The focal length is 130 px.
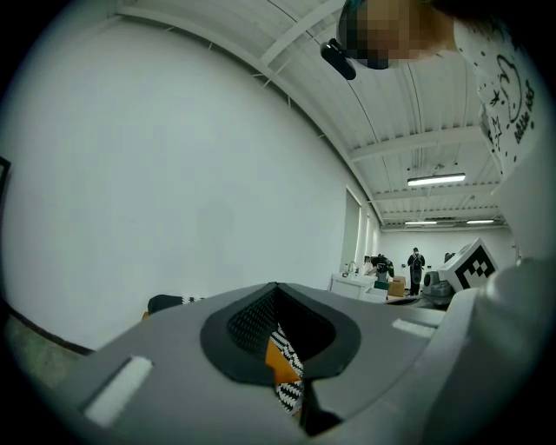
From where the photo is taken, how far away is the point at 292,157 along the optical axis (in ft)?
4.202

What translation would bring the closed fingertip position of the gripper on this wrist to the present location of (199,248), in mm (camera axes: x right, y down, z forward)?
(-470, 113, 586)

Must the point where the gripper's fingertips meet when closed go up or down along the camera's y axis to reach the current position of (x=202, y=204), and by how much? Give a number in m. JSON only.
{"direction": "up", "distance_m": 0.145}

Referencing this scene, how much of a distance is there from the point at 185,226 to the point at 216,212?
0.674ft

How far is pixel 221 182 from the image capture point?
0.802 meters

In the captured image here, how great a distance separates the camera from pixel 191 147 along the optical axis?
0.670m

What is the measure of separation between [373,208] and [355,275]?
325.9 centimetres

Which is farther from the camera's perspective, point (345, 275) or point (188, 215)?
point (345, 275)

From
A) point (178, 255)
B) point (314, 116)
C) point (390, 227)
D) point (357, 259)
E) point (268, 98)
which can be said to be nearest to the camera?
point (178, 255)

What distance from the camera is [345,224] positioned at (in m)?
2.389

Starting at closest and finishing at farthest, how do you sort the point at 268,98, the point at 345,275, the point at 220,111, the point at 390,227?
the point at 220,111 → the point at 268,98 → the point at 345,275 → the point at 390,227

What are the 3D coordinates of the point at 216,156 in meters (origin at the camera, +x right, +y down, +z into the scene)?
(-0.410, -0.428, 0.781)

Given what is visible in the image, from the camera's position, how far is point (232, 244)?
0.837m

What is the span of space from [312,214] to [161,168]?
4.529ft

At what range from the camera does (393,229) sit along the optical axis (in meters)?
4.836

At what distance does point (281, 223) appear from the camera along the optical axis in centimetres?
113.2

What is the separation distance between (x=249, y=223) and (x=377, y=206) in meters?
4.511

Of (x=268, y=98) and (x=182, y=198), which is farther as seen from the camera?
(x=268, y=98)

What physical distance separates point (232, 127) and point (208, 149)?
28.5cm

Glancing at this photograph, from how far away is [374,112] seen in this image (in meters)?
1.185

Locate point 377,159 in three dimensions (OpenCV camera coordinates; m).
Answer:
(1.855, -1.131, 1.981)

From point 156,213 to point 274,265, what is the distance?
0.895m

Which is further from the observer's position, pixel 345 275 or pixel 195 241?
pixel 345 275

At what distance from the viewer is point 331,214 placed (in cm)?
175.3

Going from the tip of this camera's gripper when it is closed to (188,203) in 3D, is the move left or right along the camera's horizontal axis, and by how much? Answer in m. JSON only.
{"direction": "left", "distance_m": 0.521}

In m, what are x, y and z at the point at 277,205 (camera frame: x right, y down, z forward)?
(-0.005, -0.123, 1.116)

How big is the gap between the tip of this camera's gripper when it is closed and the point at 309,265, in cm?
138.8
